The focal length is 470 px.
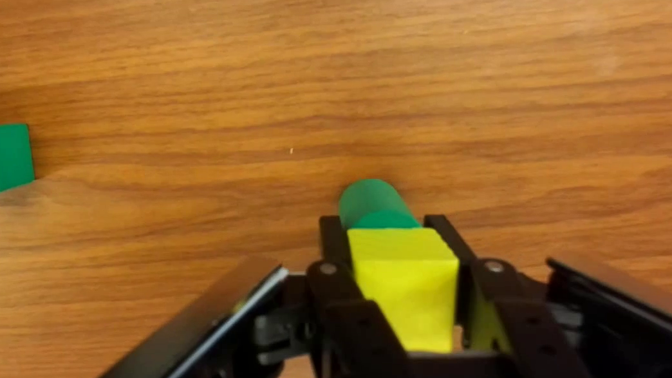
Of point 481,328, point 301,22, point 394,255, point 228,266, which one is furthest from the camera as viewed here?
point 228,266

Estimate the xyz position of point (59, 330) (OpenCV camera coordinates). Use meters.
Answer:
(-0.148, 0.076, 0.245)

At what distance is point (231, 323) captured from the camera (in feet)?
0.33

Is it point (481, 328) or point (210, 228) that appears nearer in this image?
point (481, 328)

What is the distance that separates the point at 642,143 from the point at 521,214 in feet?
0.20

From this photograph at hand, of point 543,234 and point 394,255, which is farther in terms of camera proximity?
point 543,234

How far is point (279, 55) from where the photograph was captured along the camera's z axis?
21.9 centimetres

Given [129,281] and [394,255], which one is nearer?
[394,255]

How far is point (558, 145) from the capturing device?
225 mm

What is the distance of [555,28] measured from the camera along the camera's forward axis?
0.21 meters

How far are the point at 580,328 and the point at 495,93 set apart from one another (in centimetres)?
13.2

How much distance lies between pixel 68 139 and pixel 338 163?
0.440 feet

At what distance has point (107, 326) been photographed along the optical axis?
243mm

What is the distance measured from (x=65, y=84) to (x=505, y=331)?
0.22 meters

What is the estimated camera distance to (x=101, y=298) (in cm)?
24.1

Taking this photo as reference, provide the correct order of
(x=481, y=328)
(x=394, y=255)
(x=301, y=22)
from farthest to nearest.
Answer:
(x=301, y=22)
(x=394, y=255)
(x=481, y=328)

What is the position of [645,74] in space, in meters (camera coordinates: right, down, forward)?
(0.137, -0.051, 0.219)

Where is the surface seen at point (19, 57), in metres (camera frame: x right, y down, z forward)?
(-0.153, -0.064, 0.221)

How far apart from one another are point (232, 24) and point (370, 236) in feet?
0.42

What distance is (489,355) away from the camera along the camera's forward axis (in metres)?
0.10

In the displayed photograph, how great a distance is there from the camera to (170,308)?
0.24 m

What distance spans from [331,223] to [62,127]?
15.3 cm

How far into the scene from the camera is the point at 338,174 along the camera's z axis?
0.745 ft
